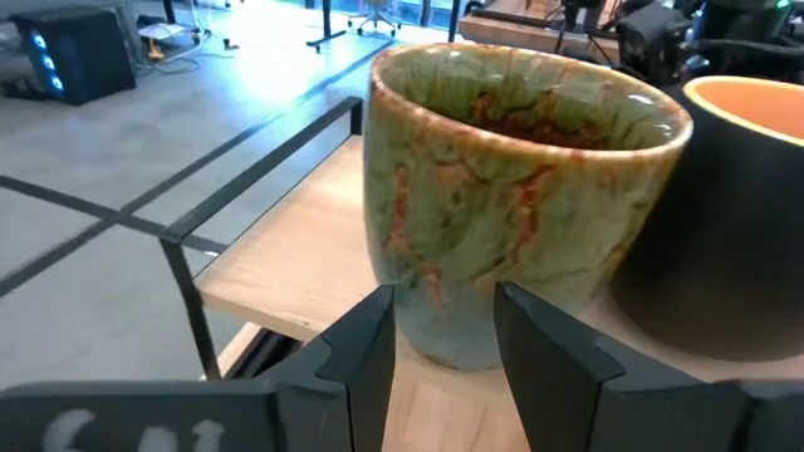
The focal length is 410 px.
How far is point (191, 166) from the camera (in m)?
2.038
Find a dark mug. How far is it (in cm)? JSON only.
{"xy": [707, 283], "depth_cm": 15.4}
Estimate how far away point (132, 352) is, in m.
1.213
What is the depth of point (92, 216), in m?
1.683
